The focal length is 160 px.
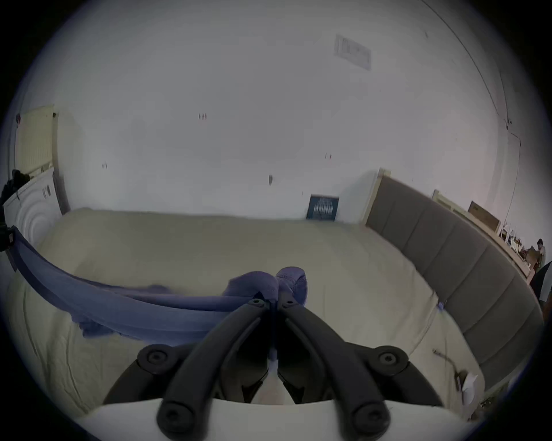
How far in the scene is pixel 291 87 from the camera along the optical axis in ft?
1.859

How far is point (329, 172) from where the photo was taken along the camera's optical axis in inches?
30.85

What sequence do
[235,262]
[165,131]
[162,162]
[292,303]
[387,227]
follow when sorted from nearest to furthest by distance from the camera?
[292,303]
[235,262]
[165,131]
[162,162]
[387,227]

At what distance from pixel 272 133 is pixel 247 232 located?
45.1cm

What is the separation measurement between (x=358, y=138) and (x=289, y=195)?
48.1cm

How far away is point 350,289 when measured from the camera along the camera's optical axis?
42.8cm

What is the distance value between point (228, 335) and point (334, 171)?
2.796 feet

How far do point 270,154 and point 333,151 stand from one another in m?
0.314

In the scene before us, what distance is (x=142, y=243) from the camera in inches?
18.81

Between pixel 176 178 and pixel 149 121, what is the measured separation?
32.7 cm

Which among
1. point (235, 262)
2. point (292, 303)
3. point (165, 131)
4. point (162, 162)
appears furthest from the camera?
point (162, 162)

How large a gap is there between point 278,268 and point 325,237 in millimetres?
302

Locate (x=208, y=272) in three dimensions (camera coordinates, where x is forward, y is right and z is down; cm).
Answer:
(43.5, -19.6, 14.9)

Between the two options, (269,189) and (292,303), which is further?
(269,189)

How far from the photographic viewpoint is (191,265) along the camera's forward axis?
1.458 ft

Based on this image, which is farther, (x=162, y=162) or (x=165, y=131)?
(x=162, y=162)

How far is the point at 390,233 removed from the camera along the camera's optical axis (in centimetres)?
66.5

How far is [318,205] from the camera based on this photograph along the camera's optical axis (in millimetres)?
862

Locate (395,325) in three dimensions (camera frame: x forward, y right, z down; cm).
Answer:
(30.2, 32.1, 28.3)

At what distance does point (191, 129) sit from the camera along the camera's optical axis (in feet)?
1.940

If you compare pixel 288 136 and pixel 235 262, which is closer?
pixel 235 262

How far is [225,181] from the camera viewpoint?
0.733 m

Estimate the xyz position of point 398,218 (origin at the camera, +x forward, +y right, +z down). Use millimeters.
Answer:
(622, 568, -10)
